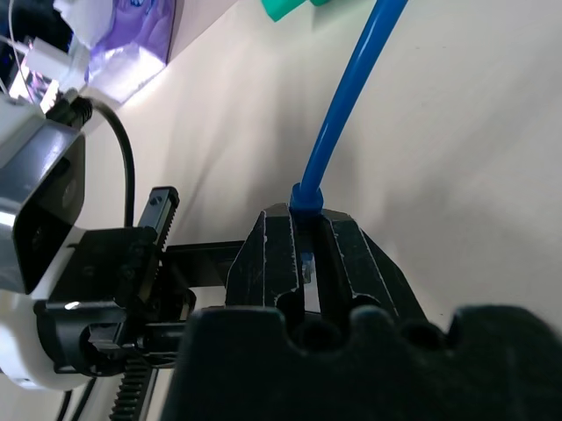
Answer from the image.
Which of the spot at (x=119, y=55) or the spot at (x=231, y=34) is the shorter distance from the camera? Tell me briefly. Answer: The spot at (x=231, y=34) is closer to the camera.
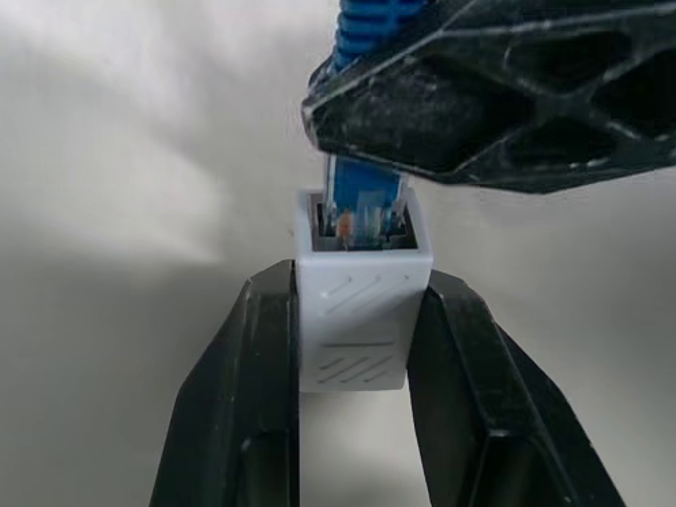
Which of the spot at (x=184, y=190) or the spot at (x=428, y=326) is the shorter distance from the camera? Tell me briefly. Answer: The spot at (x=428, y=326) is closer to the camera.
